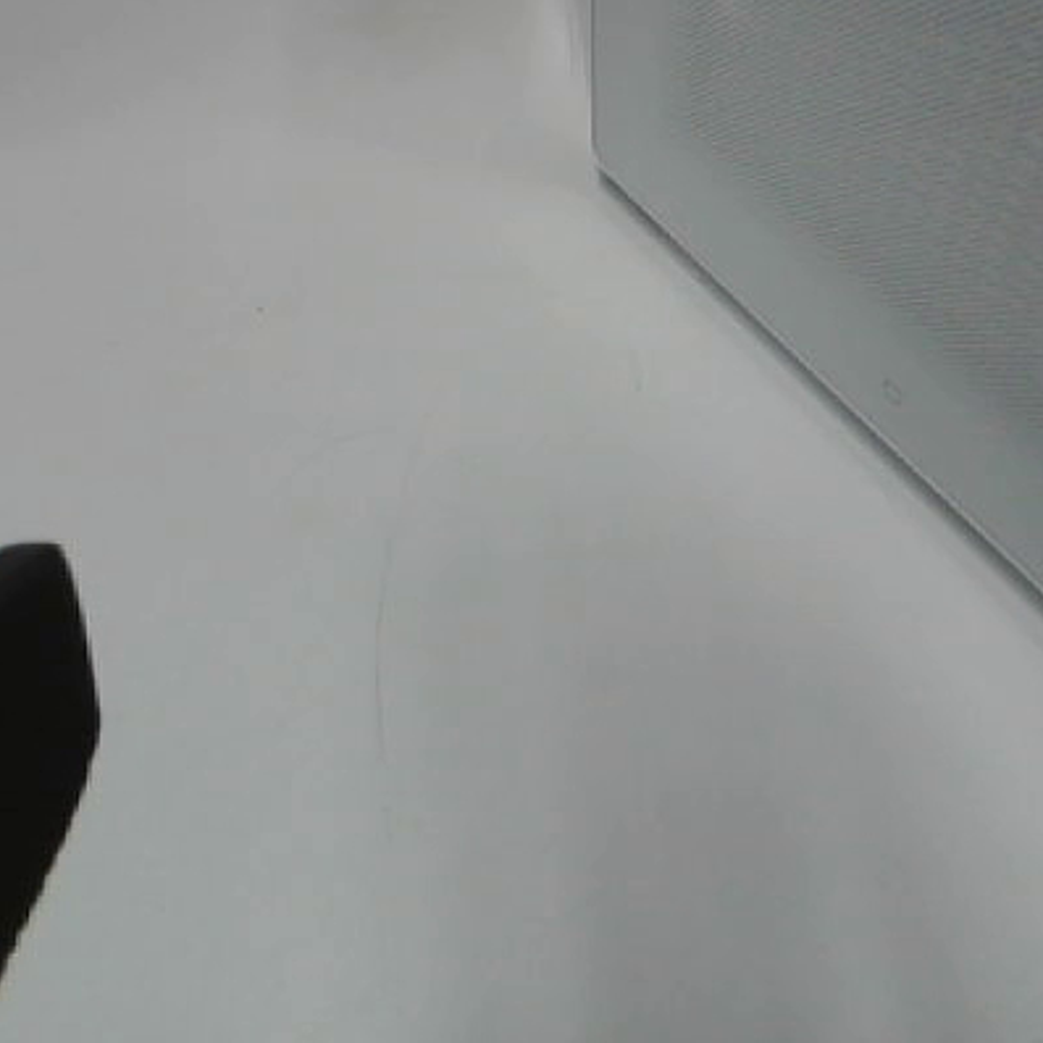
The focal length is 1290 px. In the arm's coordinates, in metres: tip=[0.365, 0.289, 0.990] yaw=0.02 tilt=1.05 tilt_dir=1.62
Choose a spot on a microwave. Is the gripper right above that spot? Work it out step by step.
Microwave: pixel (1020, 85)
Where the gripper would land: below the image
Offset right in the image ≈ 0.106 m
Offset up in the image ≈ 0.203 m
Image right, in the arm's axes = (cos(yaw), sin(yaw)) = (cos(0.02), sin(0.02)) = (1.000, 0.020)
Image up, in the arm's axes = (-sin(yaw), cos(yaw)) = (-0.020, 1.000)
Move = offset right * image right + offset up * image up = 0.106 * (1.000, 0.020) + 0.203 * (-0.020, 1.000) = (0.102, 0.205) m
New position = tip + move = (0.365, 0.289) + (0.102, 0.205) = (0.467, 0.494) m
Length of the move = sqrt(0.102^2 + 0.205^2) = 0.229 m
Lined up (within 0.02 m)? 0.229 >= 0.02, so no
